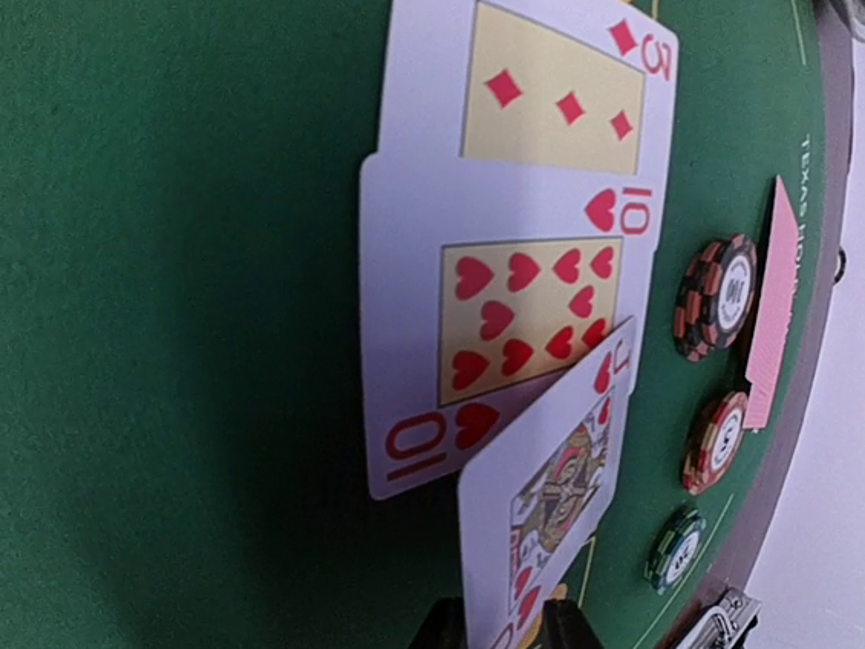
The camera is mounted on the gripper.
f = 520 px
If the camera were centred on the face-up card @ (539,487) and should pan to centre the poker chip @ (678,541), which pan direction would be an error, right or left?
left
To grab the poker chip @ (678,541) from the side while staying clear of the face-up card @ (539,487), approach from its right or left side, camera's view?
right
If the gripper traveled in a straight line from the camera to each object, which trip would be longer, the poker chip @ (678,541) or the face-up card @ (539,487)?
the poker chip
